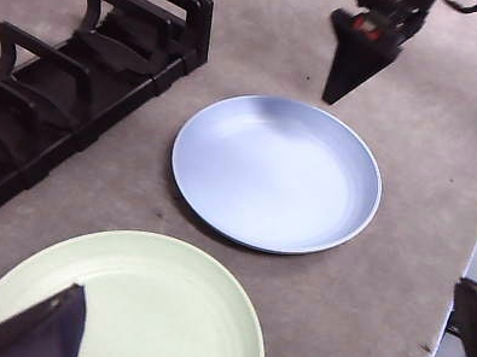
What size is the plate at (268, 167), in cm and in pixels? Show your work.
Real span: about 19.9 cm
Opposite edges: (173, 149), (378, 200)
Span in pixels = sqrt((378 - 173)^2 + (200 - 149)^2) = 211 px
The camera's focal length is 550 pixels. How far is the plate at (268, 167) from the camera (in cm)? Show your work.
Distance from the camera = focal length * real span / span in pixels = 550 * 19.9 / 211 = 51.9 cm
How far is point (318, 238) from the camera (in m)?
0.49
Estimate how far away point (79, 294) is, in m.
0.12
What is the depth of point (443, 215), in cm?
54.2
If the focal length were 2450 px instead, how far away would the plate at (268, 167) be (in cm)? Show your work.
Distance from the camera = focal length * real span / span in pixels = 2450 * 19.9 / 211 = 231.1 cm
